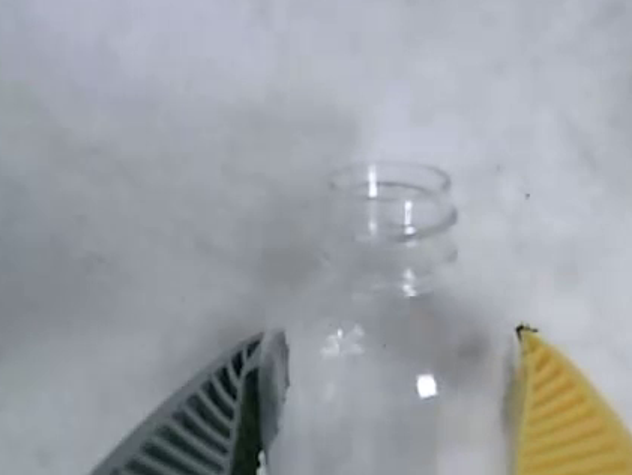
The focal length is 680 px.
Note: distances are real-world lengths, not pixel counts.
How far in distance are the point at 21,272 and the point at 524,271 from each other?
0.302 feet

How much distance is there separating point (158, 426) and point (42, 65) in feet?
0.209

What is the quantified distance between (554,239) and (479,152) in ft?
0.071

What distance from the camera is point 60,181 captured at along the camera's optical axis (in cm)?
12.2

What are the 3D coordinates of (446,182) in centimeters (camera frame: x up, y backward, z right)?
(1.0, -11.8, 2.3)

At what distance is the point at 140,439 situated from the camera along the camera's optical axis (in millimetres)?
118

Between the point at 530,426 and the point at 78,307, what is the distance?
0.085 metres

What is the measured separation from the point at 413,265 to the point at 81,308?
0.064 meters

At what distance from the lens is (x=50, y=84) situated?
0.383 ft

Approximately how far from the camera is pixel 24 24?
11.4 cm

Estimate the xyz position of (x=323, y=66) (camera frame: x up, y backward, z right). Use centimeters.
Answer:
(2.8, -11.3, 0.1)

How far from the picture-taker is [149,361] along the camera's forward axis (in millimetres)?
133

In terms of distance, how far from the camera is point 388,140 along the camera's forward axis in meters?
0.116

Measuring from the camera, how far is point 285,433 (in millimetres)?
129

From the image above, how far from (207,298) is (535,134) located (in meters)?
0.066

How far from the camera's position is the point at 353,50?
0.112 m

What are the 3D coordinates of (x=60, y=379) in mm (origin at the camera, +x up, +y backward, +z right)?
(-27, -135, -49)

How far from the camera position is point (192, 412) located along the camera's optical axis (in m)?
0.126
